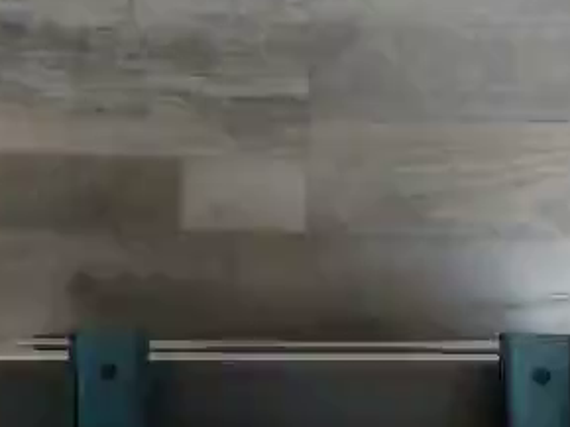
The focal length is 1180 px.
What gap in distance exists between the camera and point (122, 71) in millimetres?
986

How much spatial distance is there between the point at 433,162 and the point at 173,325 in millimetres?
256

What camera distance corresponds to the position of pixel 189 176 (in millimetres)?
987

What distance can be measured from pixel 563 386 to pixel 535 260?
0.373m

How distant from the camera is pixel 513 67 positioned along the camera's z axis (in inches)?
39.01

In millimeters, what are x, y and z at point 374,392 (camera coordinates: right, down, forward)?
(48, 97, 647)

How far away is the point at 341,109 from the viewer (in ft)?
3.242

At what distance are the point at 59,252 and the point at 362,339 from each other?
10.35 inches

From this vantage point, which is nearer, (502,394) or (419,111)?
(502,394)

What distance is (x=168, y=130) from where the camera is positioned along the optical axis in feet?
3.238

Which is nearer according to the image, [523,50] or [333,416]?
[333,416]

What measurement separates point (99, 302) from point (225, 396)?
363 mm

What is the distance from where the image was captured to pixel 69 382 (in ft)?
2.033

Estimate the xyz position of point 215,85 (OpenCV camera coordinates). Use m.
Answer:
(-0.058, -0.107, 0.987)

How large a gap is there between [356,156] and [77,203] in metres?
0.237

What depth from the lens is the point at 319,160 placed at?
0.988m

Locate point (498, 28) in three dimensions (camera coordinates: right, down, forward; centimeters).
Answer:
(17.7, -15.4, 99.1)

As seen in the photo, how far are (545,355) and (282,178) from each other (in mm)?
398

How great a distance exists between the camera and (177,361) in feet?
2.125

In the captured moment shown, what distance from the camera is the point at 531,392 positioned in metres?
0.626

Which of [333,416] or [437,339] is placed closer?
[333,416]
